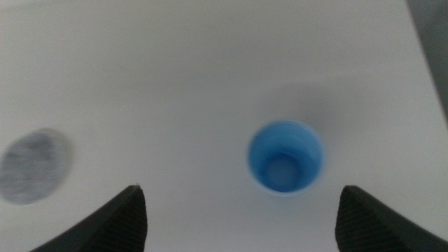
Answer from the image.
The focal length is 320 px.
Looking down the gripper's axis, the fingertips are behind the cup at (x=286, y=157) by 22.0 centimeters.
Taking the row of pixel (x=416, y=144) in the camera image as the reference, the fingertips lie below it.
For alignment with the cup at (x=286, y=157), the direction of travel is right.
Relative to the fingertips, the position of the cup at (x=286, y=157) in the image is higher.
